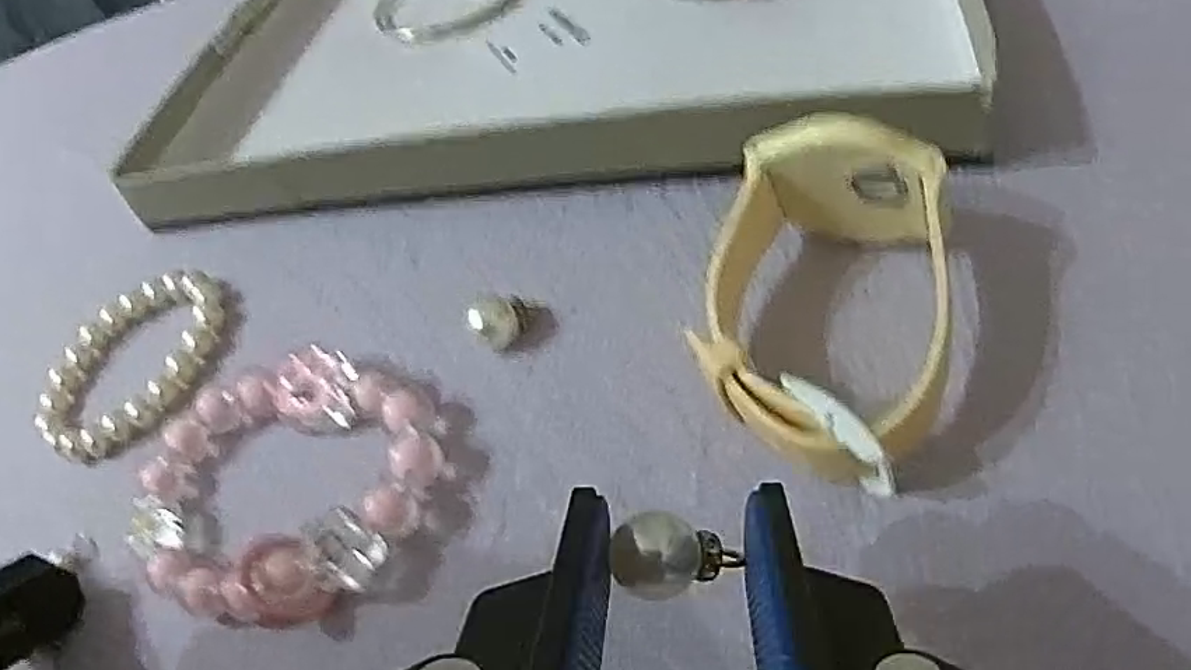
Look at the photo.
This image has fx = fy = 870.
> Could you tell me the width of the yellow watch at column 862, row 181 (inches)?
2.3 in
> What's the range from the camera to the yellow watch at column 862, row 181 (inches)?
7.5 in
